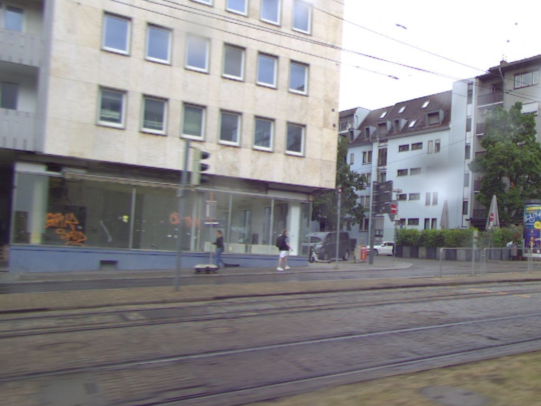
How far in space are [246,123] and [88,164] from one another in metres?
6.49

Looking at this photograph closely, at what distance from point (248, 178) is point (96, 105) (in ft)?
22.3

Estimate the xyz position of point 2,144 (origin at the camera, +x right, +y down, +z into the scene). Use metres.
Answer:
(-9.77, -2.03, 20.52)

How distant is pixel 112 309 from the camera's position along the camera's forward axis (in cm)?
923

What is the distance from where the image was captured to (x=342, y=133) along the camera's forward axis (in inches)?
2667

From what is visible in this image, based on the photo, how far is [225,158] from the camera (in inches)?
874

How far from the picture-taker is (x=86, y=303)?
969 centimetres

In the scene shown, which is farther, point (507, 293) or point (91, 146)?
point (91, 146)

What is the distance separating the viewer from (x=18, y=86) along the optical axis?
2076 cm

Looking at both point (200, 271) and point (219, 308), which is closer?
point (219, 308)

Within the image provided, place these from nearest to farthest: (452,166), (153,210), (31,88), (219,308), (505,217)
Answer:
1. (219,308)
2. (31,88)
3. (153,210)
4. (505,217)
5. (452,166)

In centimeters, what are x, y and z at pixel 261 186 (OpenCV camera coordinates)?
(-36, -76, 2380)

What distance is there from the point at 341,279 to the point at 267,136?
16.1 meters

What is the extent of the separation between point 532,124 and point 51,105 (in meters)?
38.7

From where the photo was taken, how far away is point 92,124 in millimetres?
20231

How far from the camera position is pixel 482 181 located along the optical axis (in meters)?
39.8

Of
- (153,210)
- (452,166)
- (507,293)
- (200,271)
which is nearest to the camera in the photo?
(507,293)

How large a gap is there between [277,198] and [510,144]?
20.5m

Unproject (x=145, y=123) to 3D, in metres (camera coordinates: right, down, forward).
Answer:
(-4.85, -3.03, 21.22)

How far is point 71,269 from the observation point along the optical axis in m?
19.5

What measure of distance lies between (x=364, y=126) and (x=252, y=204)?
117 ft

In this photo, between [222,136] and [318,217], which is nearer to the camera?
[222,136]

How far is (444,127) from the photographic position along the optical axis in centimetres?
5107
